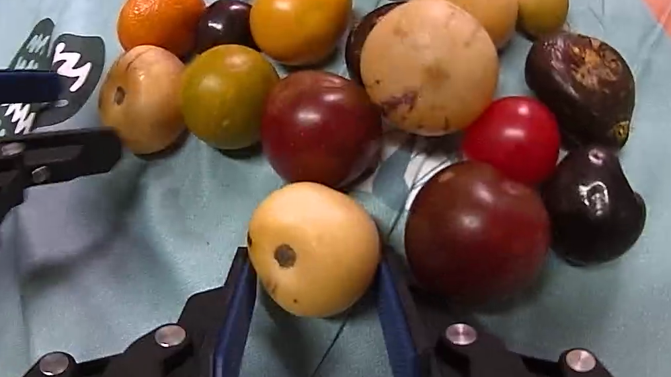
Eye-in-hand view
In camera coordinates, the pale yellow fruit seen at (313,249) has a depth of 0.100 m.
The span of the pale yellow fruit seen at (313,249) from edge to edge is 0.037 m.
